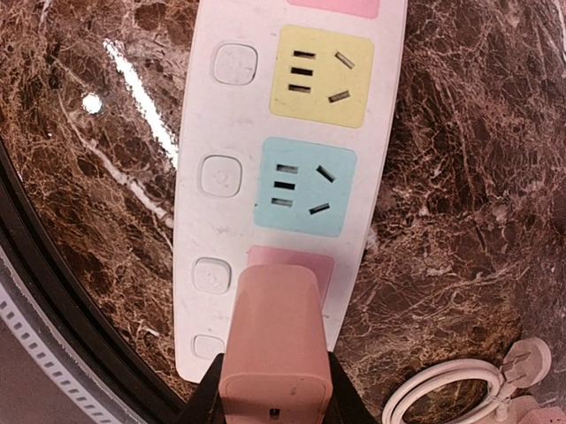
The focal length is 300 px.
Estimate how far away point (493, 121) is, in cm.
12.4
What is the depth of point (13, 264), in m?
0.165
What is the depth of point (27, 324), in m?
0.180
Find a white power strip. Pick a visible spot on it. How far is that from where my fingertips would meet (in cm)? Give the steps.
Where the fingertips would meet: pixel (275, 366), depth ≈ 9.4 cm
White power strip: pixel (294, 79), depth ≈ 9.9 cm
Ahead = object depth − fingertip depth = 9.9 − 9.4 = 0.5 cm
Right of the fingertips ≈ 0.6 cm
Down from the fingertips ≈ -9.9 cm
Straight-line distance = √(ahead² + right² + down²) = √(0.5² + 0.6² + (-9.9)²) = 9.9 cm
